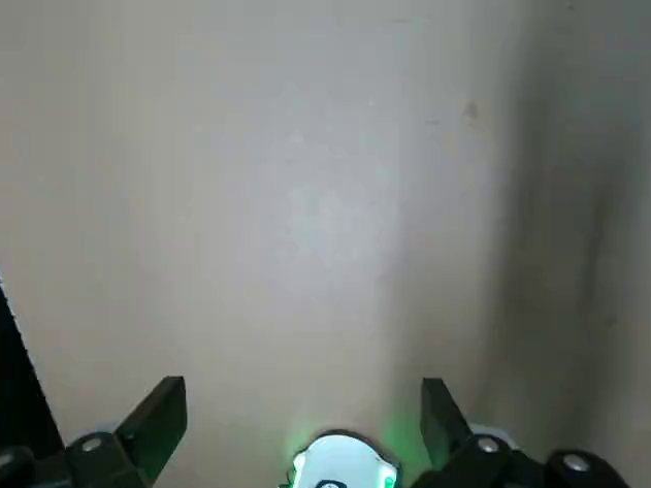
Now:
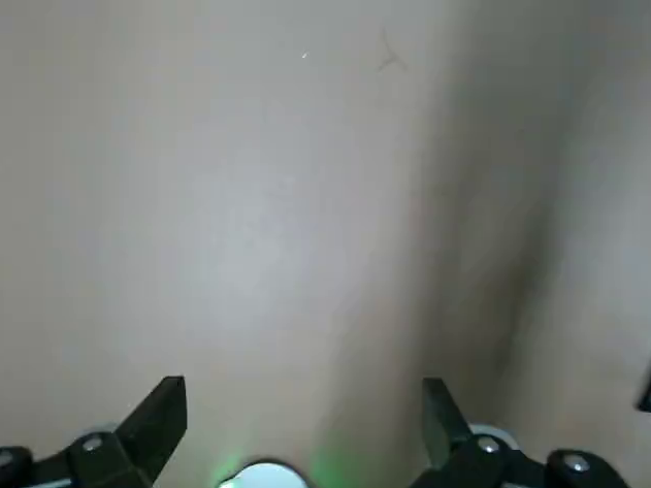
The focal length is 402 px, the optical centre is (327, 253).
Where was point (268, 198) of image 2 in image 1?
[281, 164]
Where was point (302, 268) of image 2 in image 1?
[332, 233]
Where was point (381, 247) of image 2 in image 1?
[413, 195]
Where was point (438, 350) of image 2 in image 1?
[502, 302]
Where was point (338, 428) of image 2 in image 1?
[403, 396]
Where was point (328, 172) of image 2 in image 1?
[338, 122]
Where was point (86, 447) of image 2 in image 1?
on the gripper
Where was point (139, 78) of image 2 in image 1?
[131, 67]
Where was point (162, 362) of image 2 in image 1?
[218, 346]
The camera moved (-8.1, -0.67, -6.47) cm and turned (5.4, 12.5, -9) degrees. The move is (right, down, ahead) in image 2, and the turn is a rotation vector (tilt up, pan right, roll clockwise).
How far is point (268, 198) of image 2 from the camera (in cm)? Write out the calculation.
In image 1: (281, 164)
Lens distortion: small
Corrected for the turn = (281, 164) rotated by (-5.4, -12.5, 9) degrees = (203, 187)
Disparity in x = 203 − 268 = -65 px
Pixels from centre = 203 − 327 = -124 px
Depth = (focal length × move right − pixels from centre × move ahead) / disparity = (402 × (-8.1) − (-124) × (-6.47)) / (-65) = (-3256.2 − 802.28) / (-65) = -4058.48 / (-65) = 62.4 cm
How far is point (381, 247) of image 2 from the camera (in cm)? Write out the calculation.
In image 1: (413, 195)
Lens distortion: small
Corrected for the turn = (413, 195) rotated by (-5.4, -12.5, 9) degrees = (329, 241)
Disparity in x = 329 − 381 = -52 px
Pixels from centre = 329 − 327 = 2 px
Depth = (focal length × move right − pixels from centre × move ahead) / disparity = (402 × (-8.1) − 2 × (-6.47)) / (-52) = (-3256.2 − (-12.94)) / (-52) = -3243.26 / (-52) = 62.4 cm
